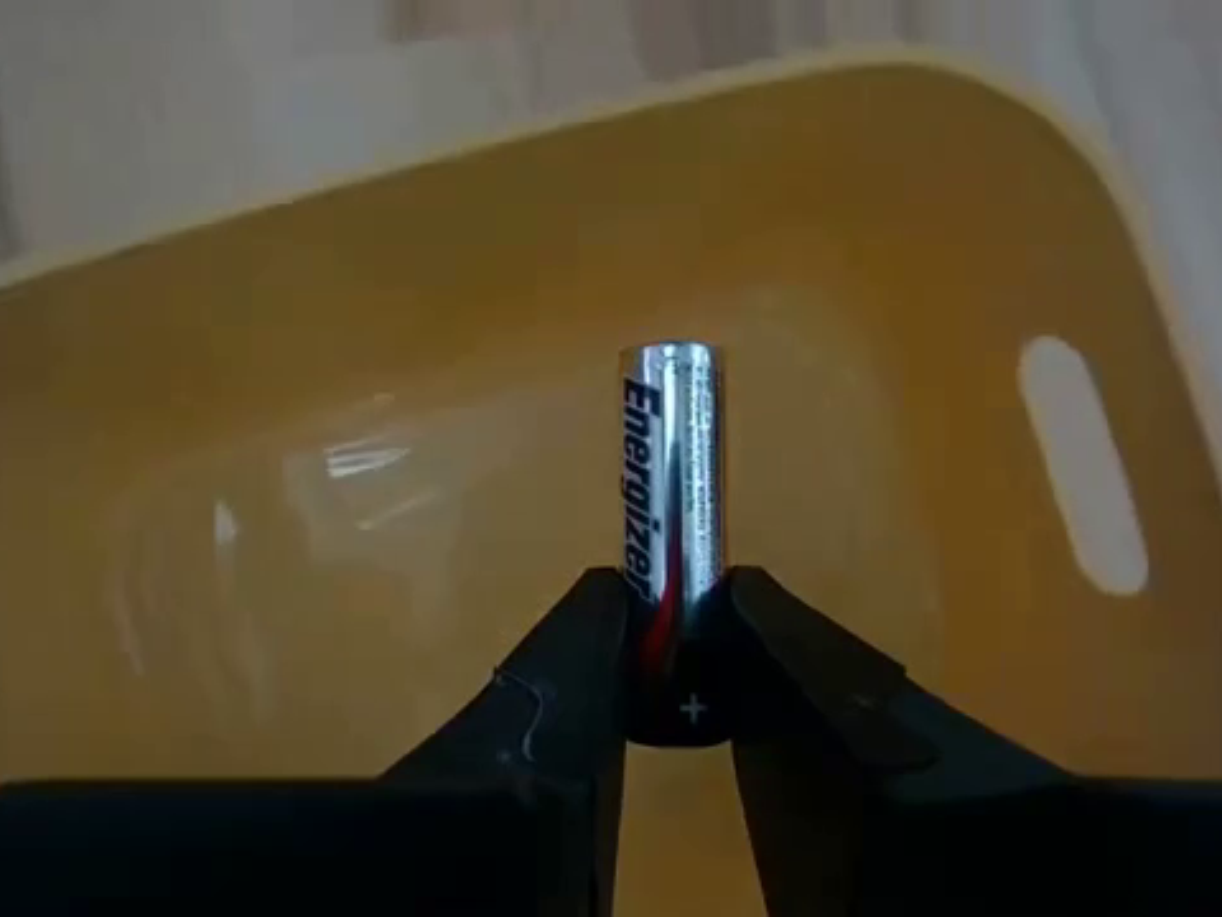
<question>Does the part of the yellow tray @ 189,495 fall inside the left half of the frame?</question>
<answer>yes</answer>
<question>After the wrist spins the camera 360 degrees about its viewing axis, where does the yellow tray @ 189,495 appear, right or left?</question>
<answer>left</answer>
